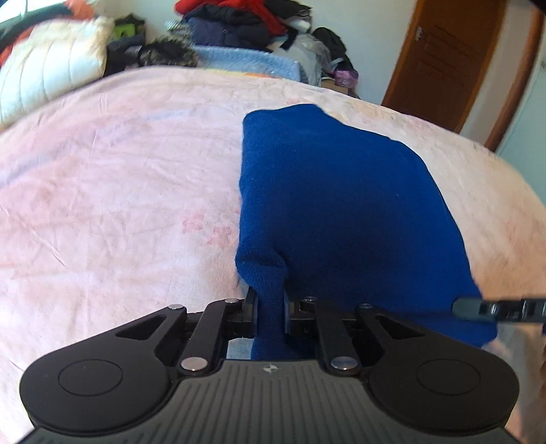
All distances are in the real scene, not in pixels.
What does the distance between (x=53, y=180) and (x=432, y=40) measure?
2493 millimetres

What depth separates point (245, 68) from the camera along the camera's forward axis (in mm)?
588

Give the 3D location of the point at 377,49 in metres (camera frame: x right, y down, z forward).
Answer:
(0.889, -1.480, 1.603)

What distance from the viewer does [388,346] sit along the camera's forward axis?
6.3 cm

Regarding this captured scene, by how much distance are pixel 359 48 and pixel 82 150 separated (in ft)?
7.166

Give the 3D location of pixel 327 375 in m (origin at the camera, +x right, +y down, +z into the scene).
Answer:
(0.014, 0.037, 0.055)

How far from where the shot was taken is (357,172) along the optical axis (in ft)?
0.659

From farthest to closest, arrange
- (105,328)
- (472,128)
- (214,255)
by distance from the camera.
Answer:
1. (472,128)
2. (214,255)
3. (105,328)

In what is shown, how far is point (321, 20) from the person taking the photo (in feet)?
4.894

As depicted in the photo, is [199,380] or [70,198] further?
[70,198]

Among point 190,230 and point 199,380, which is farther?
point 190,230

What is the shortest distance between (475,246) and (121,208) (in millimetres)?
365

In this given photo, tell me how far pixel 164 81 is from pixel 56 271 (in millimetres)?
367

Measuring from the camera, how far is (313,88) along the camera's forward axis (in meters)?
0.455

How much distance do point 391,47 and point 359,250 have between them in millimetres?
2278

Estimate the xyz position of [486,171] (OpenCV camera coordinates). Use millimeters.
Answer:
(468, -122, 397)

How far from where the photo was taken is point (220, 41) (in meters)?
1.088

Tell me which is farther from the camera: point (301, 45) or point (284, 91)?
point (301, 45)

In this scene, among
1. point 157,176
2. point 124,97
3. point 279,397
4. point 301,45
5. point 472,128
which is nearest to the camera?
point 279,397

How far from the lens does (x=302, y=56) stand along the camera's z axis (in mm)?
1359

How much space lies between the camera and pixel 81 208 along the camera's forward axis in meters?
0.175

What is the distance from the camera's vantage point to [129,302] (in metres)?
0.139

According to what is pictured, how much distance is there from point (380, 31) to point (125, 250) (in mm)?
2307
